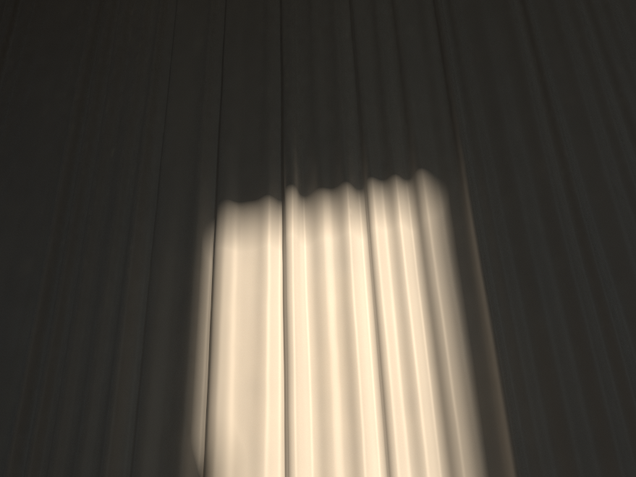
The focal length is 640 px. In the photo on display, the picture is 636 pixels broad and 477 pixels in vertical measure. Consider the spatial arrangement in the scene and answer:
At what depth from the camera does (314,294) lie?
4681mm

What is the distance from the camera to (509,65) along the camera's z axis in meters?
5.35

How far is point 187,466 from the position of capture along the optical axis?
4172 mm

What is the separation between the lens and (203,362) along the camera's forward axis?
4.63m

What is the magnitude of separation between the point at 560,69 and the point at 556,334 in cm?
226

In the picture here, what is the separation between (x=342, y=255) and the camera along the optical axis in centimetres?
476

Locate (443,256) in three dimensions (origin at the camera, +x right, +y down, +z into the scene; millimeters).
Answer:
(900, 134, 4595)

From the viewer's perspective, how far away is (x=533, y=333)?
4150 mm

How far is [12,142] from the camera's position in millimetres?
6281

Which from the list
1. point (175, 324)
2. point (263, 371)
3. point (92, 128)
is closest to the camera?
point (263, 371)

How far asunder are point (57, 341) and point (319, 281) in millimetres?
2153

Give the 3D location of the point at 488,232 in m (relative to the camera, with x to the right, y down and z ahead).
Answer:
(1.22, -0.04, 4.62)

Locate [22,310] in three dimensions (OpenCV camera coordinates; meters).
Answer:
(-2.45, 0.59, 5.19)

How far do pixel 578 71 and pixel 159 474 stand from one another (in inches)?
170

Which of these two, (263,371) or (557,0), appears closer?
(263,371)

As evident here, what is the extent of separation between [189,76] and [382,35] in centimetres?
182

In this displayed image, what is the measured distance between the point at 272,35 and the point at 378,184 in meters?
2.05

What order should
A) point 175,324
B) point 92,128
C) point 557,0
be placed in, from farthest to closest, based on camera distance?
point 92,128 → point 557,0 → point 175,324

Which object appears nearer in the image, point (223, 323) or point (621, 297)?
point (621, 297)

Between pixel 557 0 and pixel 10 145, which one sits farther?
pixel 10 145

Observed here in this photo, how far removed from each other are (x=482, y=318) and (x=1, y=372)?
3.71 metres

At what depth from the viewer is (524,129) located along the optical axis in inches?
197

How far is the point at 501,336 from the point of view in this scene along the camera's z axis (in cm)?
419
